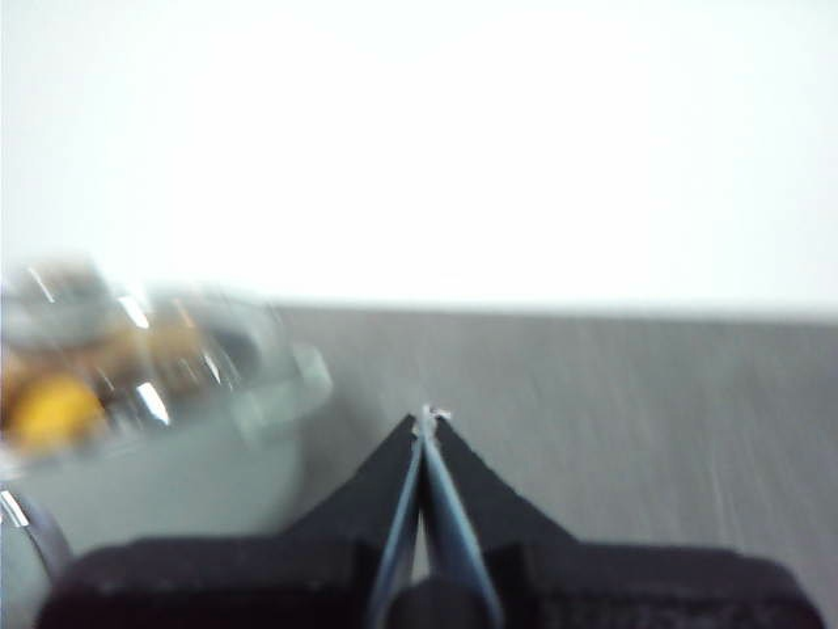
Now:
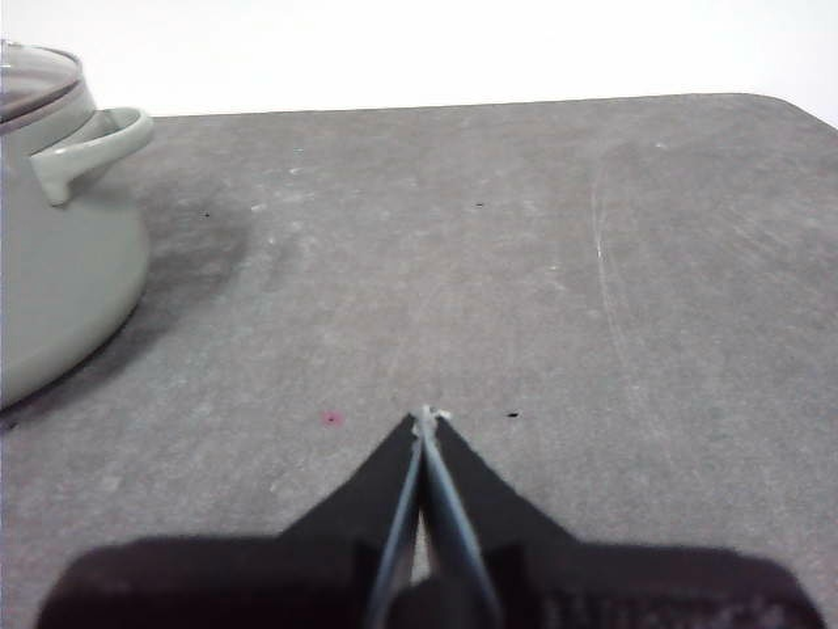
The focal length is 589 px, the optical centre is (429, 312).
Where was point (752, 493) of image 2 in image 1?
out of view
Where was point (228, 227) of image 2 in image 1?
[360, 421]
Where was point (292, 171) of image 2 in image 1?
[416, 361]
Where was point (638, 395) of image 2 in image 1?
out of view
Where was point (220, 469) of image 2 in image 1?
out of view
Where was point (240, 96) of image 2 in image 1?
[375, 281]
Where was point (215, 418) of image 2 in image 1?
out of view
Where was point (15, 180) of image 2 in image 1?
[221, 425]
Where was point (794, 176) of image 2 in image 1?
out of view
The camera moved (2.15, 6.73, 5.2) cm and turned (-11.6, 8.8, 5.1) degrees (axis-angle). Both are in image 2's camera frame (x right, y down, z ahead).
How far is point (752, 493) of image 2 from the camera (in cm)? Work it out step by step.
In image 1: out of view, so can't triangulate
Estimated depth ≈ 24.8 cm
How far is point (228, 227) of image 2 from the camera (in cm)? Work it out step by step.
In image 1: (360, 421)
Lens distortion: small
Without the rotation = (360, 421) rotated by (11.6, -8.8, -5.1) degrees = (273, 312)
Parallax in y = 312 - 227 = 85 px
Pixels from centre = 312 - 312 = 0 px
Depth = (focal length * move down - pixels from centre * move ahead) / parallax = (589 * 6.73 - 0 * 5.2) / 85 = (3963.97 - 0) / 85 = 3963.97 / 85 = 46.6 cm
